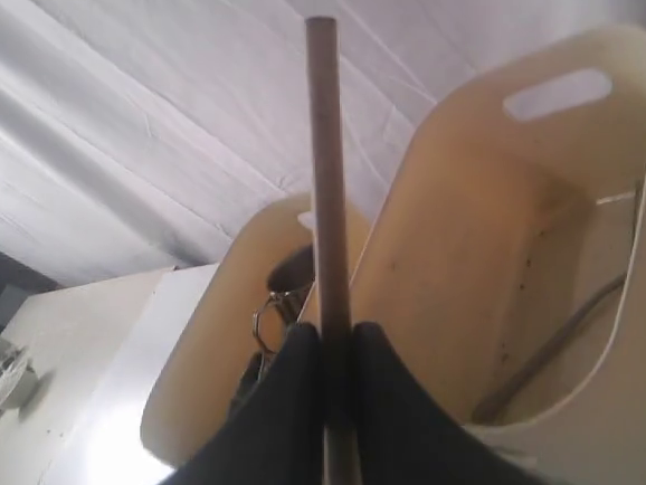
depth order the triangle bin at x=488, y=236 vs the spot at pixel x=76, y=391 - farther: the spot at pixel x=76, y=391
which nearer the spot at pixel x=297, y=374 or the long utensil at x=547, y=353: the spot at pixel x=297, y=374
farther of the spot at pixel x=615, y=211 and the wooden chopstick at x=324, y=181: the spot at pixel x=615, y=211
measured distance the wooden chopstick at x=324, y=181 to the triangle bin at x=488, y=236: 389 mm
